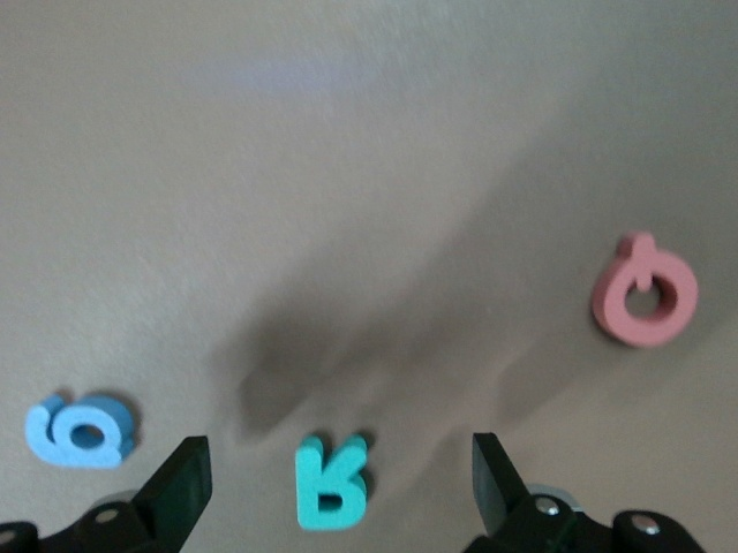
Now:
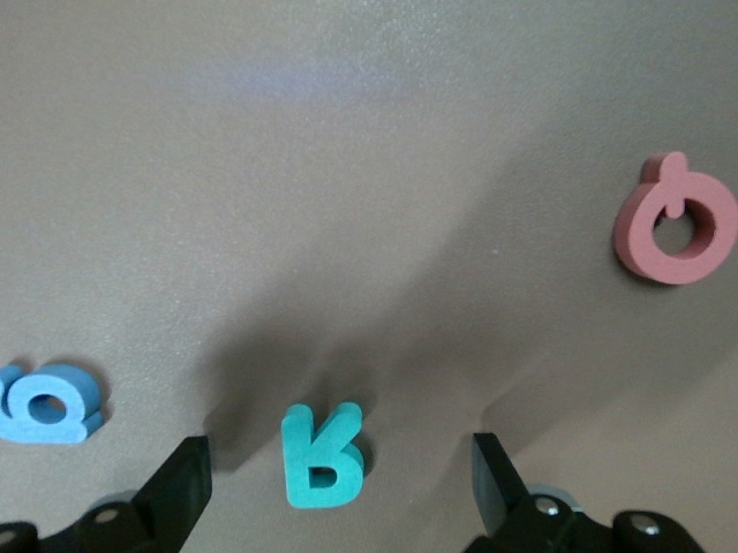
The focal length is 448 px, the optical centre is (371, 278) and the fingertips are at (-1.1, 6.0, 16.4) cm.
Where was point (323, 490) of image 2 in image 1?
[330, 514]
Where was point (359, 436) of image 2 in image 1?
[363, 466]
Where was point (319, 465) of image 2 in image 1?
[327, 492]
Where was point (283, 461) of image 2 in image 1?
[295, 486]
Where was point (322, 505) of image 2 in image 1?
[328, 527]
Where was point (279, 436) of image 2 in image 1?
[293, 465]
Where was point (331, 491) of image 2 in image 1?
[337, 515]
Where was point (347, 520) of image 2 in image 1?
[350, 540]
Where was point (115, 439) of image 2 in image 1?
[146, 463]
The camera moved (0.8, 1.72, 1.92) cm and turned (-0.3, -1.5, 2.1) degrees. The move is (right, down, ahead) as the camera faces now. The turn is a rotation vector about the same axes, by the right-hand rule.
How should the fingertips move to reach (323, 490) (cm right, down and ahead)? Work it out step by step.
Same point in image 1: (330, 514)
Lens distortion: small
Corrected for the turn = (330, 514) rotated by (0.3, 1.5, -2.1) degrees = (350, 512)
Shift in x = 350 − 323 = 27 px
Pixels from centre = 350 − 371 = -21 px
Depth = (focal length × move right − pixels from centre × move ahead) / shift = (448 × 0.8 − (-21) × 1.92) / 27 = (358.4 − (-40.32)) / 27 = 398.72 / 27 = 14.8 cm
Right of the camera = (x − centre x) × depth / focal length = (323 − 371) × 14.8 / 448 = -1.6 cm
Down from the camera = (y − centre y) × depth / focal length = (490 − 278) × 14.8 / 448 = 7.0 cm
From the fingertips = (right, down, depth) − fingertips = (-1.6, 7.0, 14.8) − (-1.1, 6.0, 16.4) = (-0.5, 1.0, -1.6) cm
Between the fingers? yes
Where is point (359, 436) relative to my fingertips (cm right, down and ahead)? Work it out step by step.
Same point in image 1: (363, 466)
Lens distortion: small
Corrected for the turn = (363, 466) rotated by (0.3, 1.5, -2.1) degrees = (382, 463)
Shift in y = 463 − 436 = 27 px
Pixels from centre = 463 − 278 = 185 px
Depth = (focal length × move down − pixels from centre × move ahead) / shift = (448 × 1.72 − 185 × 1.92) / 27 = (770.56 − 355.2) / 27 = 415.36 / 27 = 15.4 cm
Right of the camera = (x − centre x) × depth / focal length = (359 − 371) × 15.4 / 448 = -0.4 cm
Down from the camera = (y − centre y) × depth / focal length = (436 − 278) × 15.4 / 448 = 5.4 cm
From the fingertips = (right, down, depth) − fingertips = (-0.4, 5.4, 15.4) − (-1.1, 6.0, 16.4) = (0.7, -0.6, -1.0) cm
Between the fingers? yes
